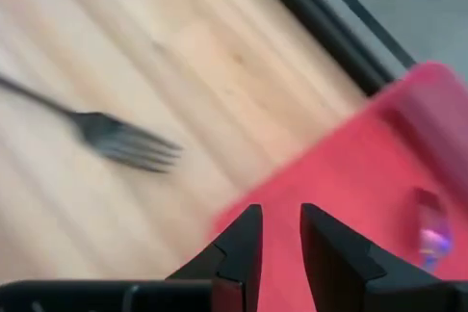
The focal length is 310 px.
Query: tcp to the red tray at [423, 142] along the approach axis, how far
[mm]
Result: 134 mm.
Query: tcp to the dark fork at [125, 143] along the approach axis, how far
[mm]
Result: 97 mm.
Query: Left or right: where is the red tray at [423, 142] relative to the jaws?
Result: Right.
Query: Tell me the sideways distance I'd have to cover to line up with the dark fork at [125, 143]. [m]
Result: 0.094 m left.
